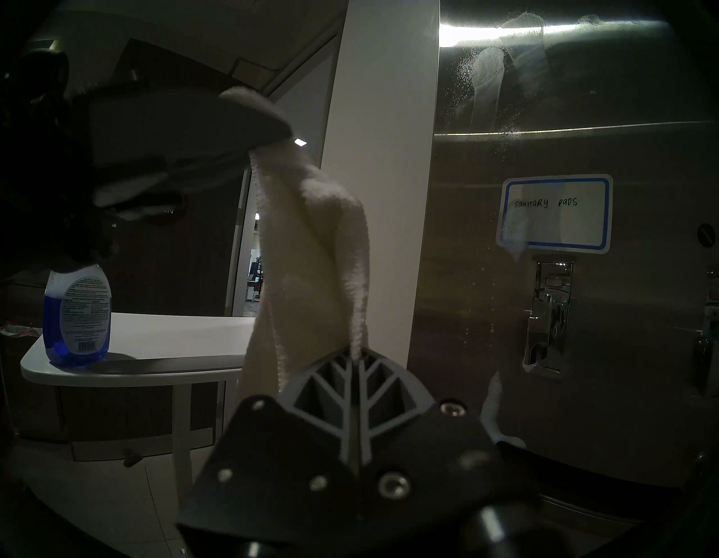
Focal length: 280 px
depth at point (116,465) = 115.5 centimeters.
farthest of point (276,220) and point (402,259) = Point (402,259).
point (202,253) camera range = 156.2 centimeters.
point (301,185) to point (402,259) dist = 28.9 centimeters.
